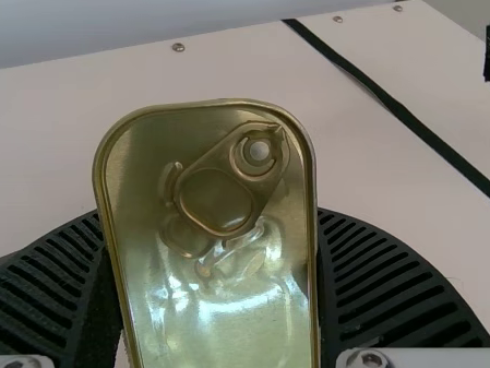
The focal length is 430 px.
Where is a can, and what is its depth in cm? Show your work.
Position in the image: (203, 185)
Opposite edges: (115, 275), (316, 255)
Span in pixels = √((316 - 115)² + (275 - 255)²) = 202 px
True span ≈ 5.1 cm
Depth = focal length × true span / span in pixels = 430 × 5.1 / 202 = 10.9 cm
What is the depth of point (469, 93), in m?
0.548
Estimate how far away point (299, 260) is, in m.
0.111
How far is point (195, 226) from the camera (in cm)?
10.7
